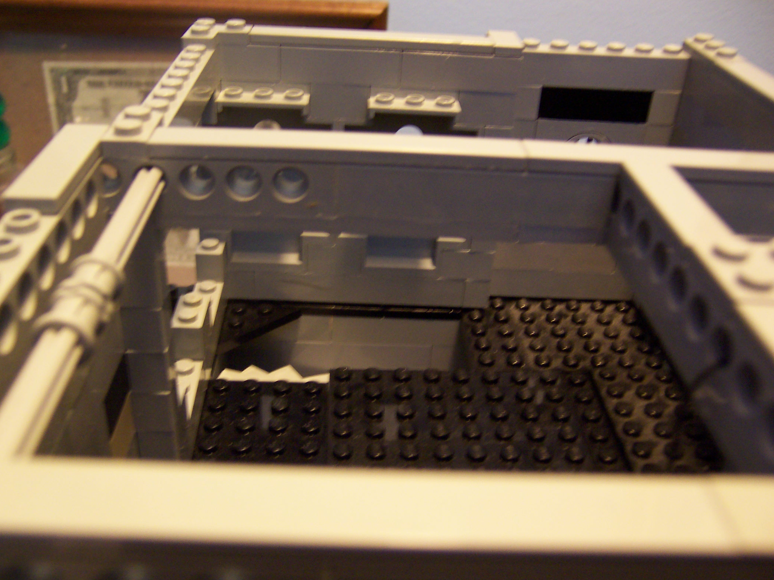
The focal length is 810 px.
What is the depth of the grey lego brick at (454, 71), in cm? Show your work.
Edge pixels: (401, 69), (522, 75)
True size: about 3.3 cm
Apparent size = sqrt((522 - 401)^2 + (75 - 69)^2) = 121 px
Depth = focal length * true size / apparent size = 810 * 3.3 / 121 = 22.1 cm
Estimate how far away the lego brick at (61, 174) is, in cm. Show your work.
Edge pixels: (98, 124), (23, 207)
True size: about 1.8 cm
Apparent size = sqrt((98 - 23)^2 + (207 - 124)^2) = 112 px
Depth = focal length * true size / apparent size = 810 * 1.8 / 112 = 13.0 cm
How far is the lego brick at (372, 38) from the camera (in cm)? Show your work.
Edge pixels: (250, 35), (494, 44)
True size: about 6.6 cm
Apparent size = sqrt((494 - 250)^2 + (44 - 35)^2) = 244 px
Depth = focal length * true size / apparent size = 810 * 6.6 / 244 = 21.9 cm
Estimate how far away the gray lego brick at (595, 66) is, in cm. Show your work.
Edge pixels: (520, 64), (686, 71)
True size: about 4.7 cm
Apparent size = sqrt((686 - 520)^2 + (71 - 64)^2) = 166 px
Depth = focal length * true size / apparent size = 810 * 4.7 / 166 = 22.9 cm
